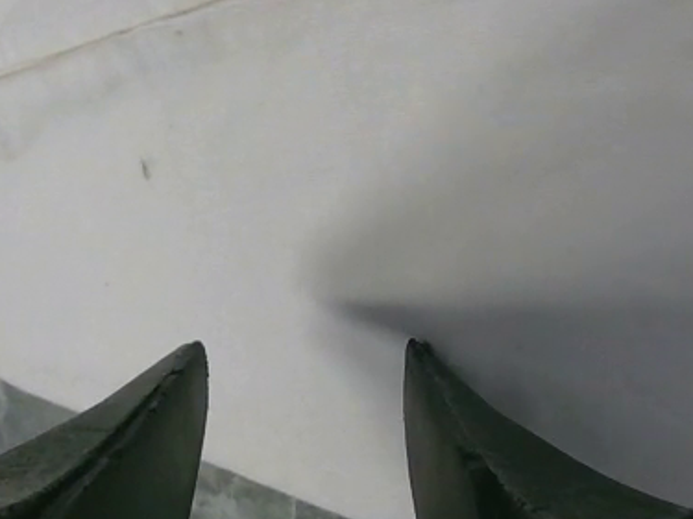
Distance of the point at <170, 96> from the lens, in centimetres? A rough figure will do. Reply in plain English.
The scene depth at the point at <170, 96> is 17 cm.
Find the distance between the point at <492, 85> and the point at <82, 305>. Report lengths in centimetres. A rough figure will do. Reply in plain English.
Between the point at <492, 85> and the point at <82, 305>, the distance is 16 cm.
Compared to the point at <154, 205>, how much farther from the lens is the point at <67, 239>, in centimetres? A rough figure will do. Reply in plain English.
The distance from the camera to the point at <67, 239> exceeds that to the point at <154, 205> by 4 cm.
Find the depth of the point at <12, 157>. Report lengths in centimetres. A rough figure will do. Reply in plain English.
The camera is separated from the point at <12, 157> by 22 cm.
